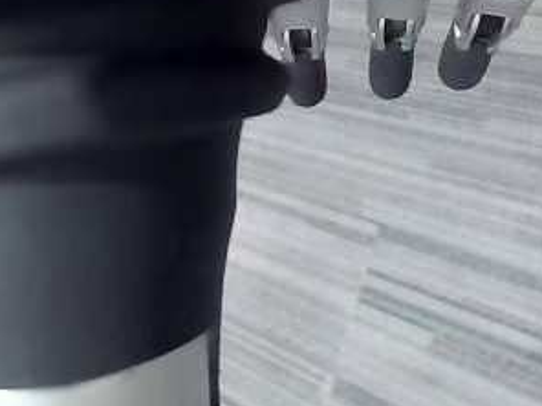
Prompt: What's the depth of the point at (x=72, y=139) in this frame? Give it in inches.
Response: 2.0 inches.

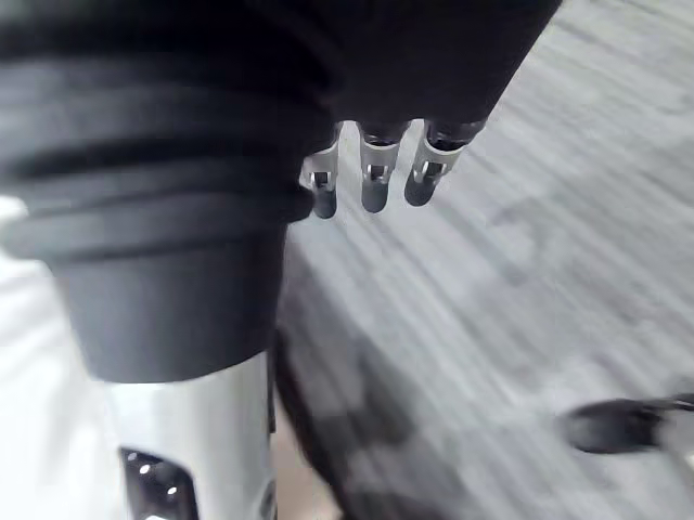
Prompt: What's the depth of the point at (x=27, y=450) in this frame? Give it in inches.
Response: 12.1 inches.

